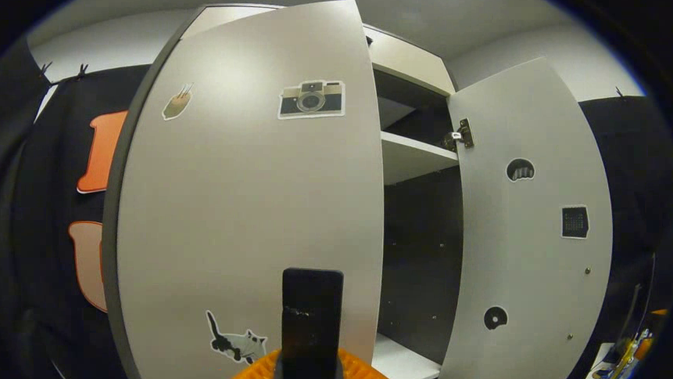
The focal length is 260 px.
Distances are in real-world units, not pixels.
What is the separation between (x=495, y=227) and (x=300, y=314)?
37.5 centimetres

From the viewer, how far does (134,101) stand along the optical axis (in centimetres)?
19.3

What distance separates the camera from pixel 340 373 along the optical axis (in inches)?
3.39

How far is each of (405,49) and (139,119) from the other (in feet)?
1.509

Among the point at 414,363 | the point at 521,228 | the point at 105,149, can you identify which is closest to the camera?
the point at 521,228

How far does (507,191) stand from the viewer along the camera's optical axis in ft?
1.102

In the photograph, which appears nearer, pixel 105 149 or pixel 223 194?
pixel 223 194

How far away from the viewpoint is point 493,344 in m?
0.278

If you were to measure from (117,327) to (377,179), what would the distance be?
28.6 centimetres

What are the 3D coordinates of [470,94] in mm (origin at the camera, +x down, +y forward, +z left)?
(-218, 401, -260)

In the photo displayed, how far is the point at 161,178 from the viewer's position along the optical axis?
18.7 centimetres

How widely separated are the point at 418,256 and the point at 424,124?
333mm

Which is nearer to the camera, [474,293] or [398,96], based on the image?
[474,293]

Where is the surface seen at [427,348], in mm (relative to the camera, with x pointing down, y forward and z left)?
(372, 410, -214)

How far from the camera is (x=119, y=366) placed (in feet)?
1.120

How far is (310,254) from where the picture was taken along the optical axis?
0.589 feet

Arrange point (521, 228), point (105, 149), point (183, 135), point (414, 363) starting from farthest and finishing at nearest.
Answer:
1. point (105, 149)
2. point (414, 363)
3. point (521, 228)
4. point (183, 135)

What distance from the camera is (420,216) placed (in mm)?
537

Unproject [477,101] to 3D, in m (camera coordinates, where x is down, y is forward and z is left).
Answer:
(-0.197, 0.390, -0.264)

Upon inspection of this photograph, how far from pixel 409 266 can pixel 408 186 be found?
0.213 meters

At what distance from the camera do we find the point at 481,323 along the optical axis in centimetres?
32.0

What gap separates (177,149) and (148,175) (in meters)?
0.039
